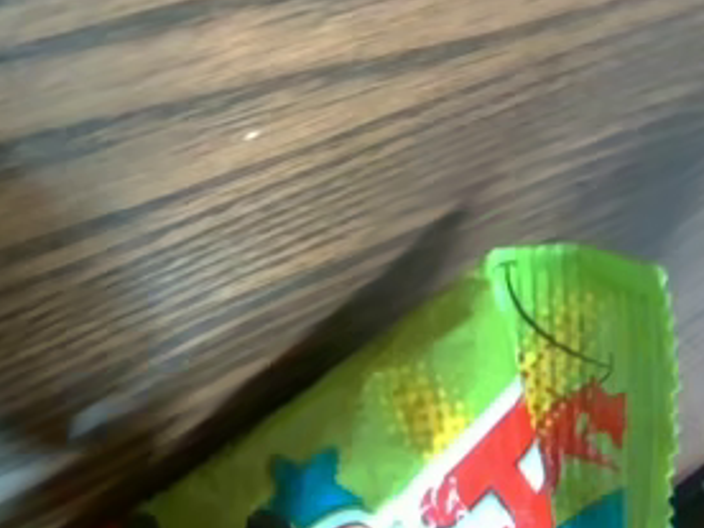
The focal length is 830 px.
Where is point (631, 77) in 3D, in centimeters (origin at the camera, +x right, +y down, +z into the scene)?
(4.0, -2.8, 13.3)

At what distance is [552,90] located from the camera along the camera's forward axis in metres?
0.119

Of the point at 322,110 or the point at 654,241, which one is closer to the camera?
the point at 322,110

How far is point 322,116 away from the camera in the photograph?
90mm

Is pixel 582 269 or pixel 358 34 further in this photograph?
pixel 582 269

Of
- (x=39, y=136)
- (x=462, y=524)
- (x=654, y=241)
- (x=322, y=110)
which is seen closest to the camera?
(x=39, y=136)

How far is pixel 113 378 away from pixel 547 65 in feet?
0.225

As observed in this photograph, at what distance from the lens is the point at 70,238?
75 millimetres

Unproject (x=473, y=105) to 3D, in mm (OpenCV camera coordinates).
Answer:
(14, -20, 109)

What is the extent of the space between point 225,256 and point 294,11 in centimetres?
2.9

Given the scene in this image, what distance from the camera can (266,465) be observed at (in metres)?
0.108

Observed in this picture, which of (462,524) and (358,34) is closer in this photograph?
(358,34)

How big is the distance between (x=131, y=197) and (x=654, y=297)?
0.078 meters

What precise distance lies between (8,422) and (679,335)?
0.214 meters

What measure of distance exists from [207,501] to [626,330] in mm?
62

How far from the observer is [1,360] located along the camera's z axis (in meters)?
0.078

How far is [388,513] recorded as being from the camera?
106 mm

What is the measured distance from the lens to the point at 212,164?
0.083m

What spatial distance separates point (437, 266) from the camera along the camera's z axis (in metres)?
0.129

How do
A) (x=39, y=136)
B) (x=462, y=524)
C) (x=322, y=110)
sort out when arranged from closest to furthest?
1. (x=39, y=136)
2. (x=322, y=110)
3. (x=462, y=524)

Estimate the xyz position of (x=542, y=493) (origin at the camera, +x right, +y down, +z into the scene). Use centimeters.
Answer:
(2.5, 3.1, 12.0)

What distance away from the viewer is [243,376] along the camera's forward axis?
0.366 feet
